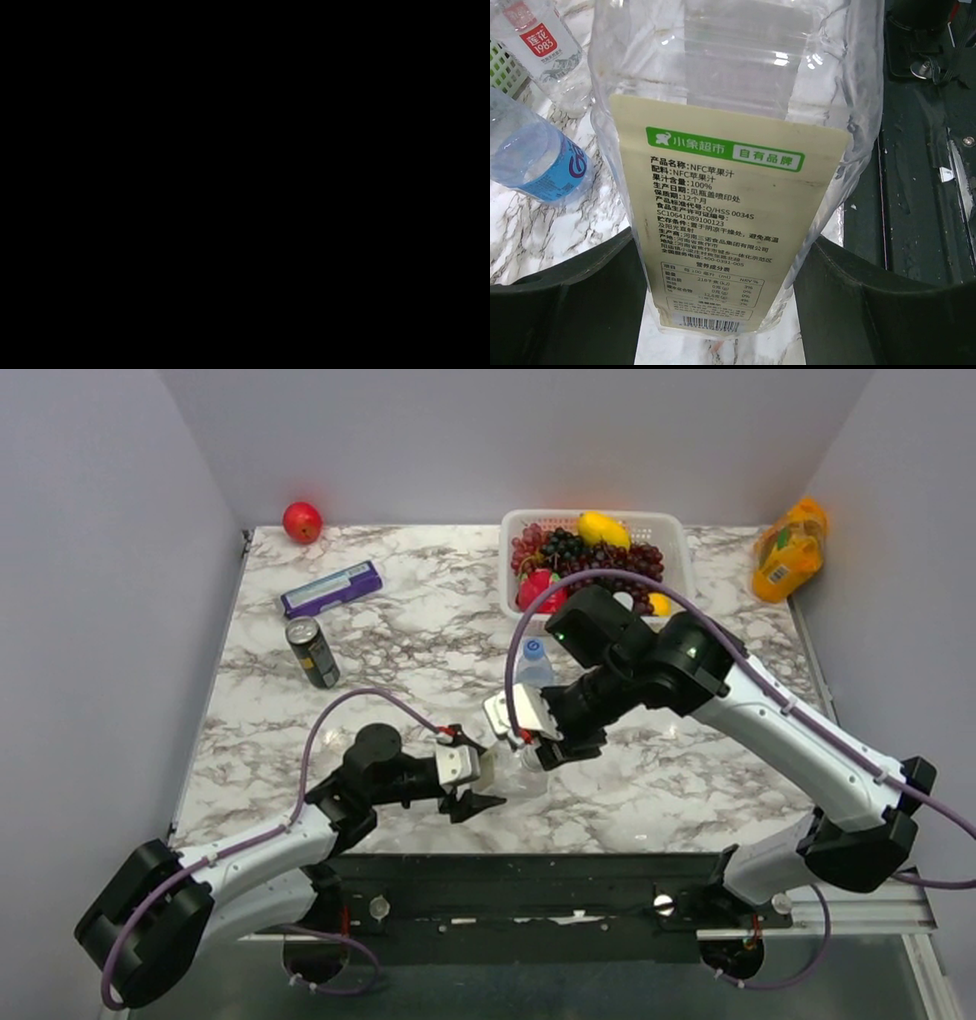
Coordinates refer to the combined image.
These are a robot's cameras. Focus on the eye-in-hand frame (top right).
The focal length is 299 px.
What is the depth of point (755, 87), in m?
0.064
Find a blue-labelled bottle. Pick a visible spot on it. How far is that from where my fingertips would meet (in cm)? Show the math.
Where the fingertips would meet: at (722, 223), depth: about 14.9 cm
Blue-labelled bottle: at (535, 156), depth: about 23.2 cm
Ahead = object depth - fingertip depth = 23.2 - 14.9 = 8.3 cm
Right of the fingertips: about -15.1 cm
Down from the fingertips: about -4.2 cm
Straight-line distance = sqrt(ahead^2 + right^2 + down^2) = sqrt(8.3^2 + (-15.1)^2 + (-4.2)^2) = 17.7 cm
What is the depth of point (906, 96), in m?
0.322
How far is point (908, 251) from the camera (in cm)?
24.5
